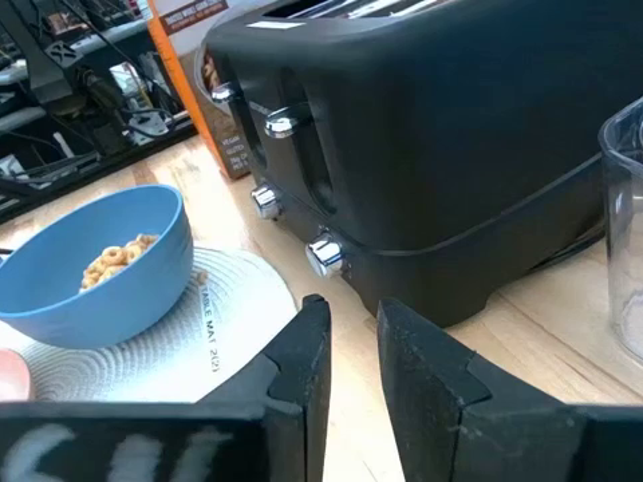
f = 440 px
Taking depth into account, the spot at pixel (223, 122) and the spot at pixel (427, 43) are 35.4 cm apart.
Along the camera's viewing axis, the spot at pixel (432, 192) is 21.2 cm out.
The spot at pixel (176, 289) and the spot at pixel (328, 259) differ in depth, and the closer of them is the spot at pixel (328, 259).
The difference in camera distance, the spot at pixel (223, 122) minus the spot at pixel (83, 360), is 17.0 cm.
The segment joining the spot at pixel (83, 360) and the spot at pixel (194, 225) has a length of 18.1 cm.
In this image, the depth of the spot at pixel (427, 43) is roughly 17.9 cm.
In the real scene, the spot at pixel (432, 192) and the spot at pixel (176, 289) are separated by 20.4 cm, point to point.
The photo places the spot at pixel (194, 225) at a depth of 46.1 cm.
